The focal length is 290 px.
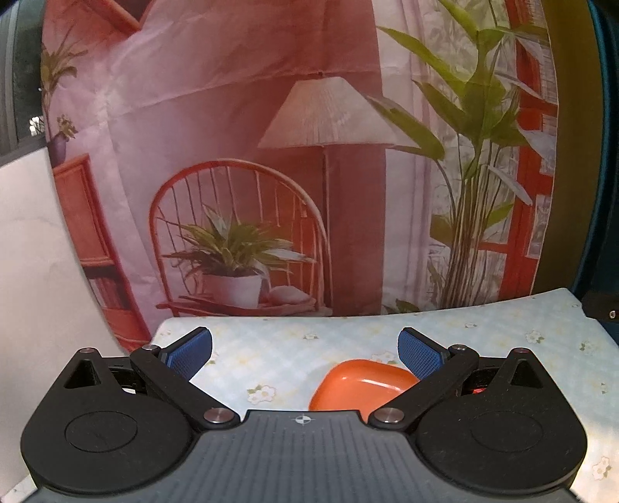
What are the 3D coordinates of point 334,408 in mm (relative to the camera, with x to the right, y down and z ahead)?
(44, 210, 371)

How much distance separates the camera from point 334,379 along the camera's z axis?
406 mm

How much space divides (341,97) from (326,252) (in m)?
0.307

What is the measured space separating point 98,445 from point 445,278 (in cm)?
65.1

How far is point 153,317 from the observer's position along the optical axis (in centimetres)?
75.0

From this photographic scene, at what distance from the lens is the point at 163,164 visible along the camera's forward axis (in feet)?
1.754

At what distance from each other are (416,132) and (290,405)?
500mm

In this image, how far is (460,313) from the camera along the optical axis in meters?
0.528

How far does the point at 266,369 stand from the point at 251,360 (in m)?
0.037

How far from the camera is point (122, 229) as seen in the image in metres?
0.623

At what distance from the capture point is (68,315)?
0.771 m

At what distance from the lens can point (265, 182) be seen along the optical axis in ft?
1.749

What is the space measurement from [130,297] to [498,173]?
38.06 inches

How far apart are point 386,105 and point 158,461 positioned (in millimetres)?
530

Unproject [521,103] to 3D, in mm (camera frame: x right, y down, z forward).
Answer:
(423, -305, 376)

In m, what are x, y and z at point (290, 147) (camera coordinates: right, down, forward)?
(-0.024, -0.205, 0.495)

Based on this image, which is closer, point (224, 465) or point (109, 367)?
point (224, 465)

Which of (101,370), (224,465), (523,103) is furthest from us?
(523,103)

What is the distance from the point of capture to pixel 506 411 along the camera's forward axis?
2.00 inches

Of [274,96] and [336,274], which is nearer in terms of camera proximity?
[274,96]

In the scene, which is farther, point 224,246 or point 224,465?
point 224,246

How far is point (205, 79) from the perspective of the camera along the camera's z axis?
17.49 inches

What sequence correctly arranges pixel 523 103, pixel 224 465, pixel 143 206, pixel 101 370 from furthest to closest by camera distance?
pixel 143 206 > pixel 523 103 > pixel 101 370 > pixel 224 465
